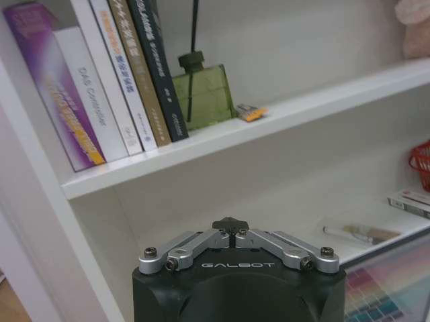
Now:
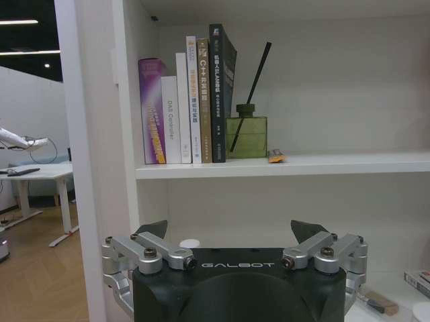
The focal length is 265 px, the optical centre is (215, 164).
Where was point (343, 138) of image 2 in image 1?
[304, 74]
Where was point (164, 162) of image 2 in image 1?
[104, 161]
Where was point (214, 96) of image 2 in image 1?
[148, 47]
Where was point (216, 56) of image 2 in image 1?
out of view
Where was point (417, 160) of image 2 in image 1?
[409, 74]
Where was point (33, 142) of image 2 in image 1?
out of view
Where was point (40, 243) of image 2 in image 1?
out of view
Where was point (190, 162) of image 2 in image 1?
[141, 151]
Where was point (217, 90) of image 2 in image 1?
[150, 37]
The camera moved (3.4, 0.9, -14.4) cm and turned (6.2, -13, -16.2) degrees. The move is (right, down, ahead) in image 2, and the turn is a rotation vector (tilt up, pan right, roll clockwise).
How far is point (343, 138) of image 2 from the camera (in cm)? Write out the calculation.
In image 1: (304, 74)
Lens distortion: small
Corrected for the turn = (304, 74) rotated by (-6.2, 13, 16.2) degrees = (394, 136)
Disparity in x = 394 - 343 = 51 px
Pixels from centre = 394 - 215 = 179 px
Depth = (focal length * move right - pixels from centre * move ahead) / disparity = (265 * 3.4 - 179 * (-14.4)) / 51 = (901 - (-2577.6)) / 51 = 3478.6 / 51 = 68.2 cm
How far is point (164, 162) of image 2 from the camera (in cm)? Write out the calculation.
In image 1: (104, 161)
Lens distortion: small
Corrected for the turn = (104, 161) rotated by (-6.2, 13, 16.2) degrees = (170, 168)
Disparity in x = 170 - 164 = 6 px, too small to triangulate
Depth by eye ≈ 53.0 cm
